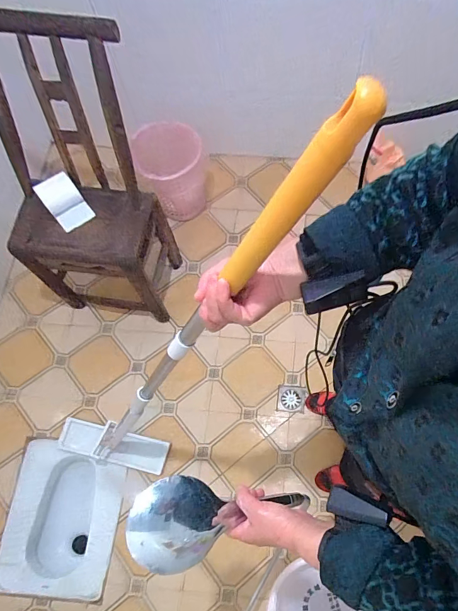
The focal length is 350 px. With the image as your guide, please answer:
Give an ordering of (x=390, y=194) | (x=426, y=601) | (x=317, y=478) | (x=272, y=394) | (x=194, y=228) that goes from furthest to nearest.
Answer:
1. (x=194, y=228)
2. (x=272, y=394)
3. (x=317, y=478)
4. (x=390, y=194)
5. (x=426, y=601)

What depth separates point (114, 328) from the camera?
148.6cm

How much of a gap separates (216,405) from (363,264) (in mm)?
1005

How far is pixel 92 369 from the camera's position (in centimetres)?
142.7

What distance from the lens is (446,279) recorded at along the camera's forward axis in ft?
0.754

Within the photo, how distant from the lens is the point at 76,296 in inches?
59.57

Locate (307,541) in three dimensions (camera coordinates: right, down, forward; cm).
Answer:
(8.7, 26.2, 32.9)

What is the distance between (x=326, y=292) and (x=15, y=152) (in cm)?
130.4

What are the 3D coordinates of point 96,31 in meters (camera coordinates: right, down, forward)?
(-0.286, -0.606, 1.096)

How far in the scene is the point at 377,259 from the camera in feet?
1.218

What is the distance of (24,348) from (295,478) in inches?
47.73

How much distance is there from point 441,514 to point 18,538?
56.80 inches

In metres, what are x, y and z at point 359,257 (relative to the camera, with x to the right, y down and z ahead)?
(0.141, -0.042, 0.375)

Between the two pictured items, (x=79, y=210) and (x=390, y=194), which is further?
(x=79, y=210)

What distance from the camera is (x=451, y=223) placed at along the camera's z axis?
0.886ft

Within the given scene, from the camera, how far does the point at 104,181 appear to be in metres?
1.328

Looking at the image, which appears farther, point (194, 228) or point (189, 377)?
point (194, 228)

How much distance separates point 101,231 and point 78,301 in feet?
1.229

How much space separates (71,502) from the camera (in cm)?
127.5

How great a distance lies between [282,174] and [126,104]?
0.727m

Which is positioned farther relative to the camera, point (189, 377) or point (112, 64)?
point (112, 64)

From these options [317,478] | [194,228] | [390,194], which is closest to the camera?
[390,194]

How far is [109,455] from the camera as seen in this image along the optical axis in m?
1.213
